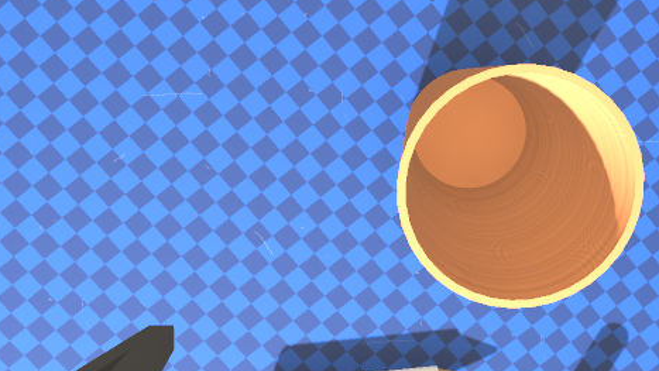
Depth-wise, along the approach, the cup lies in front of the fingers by 22.3cm.
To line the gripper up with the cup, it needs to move 4.7cm right.
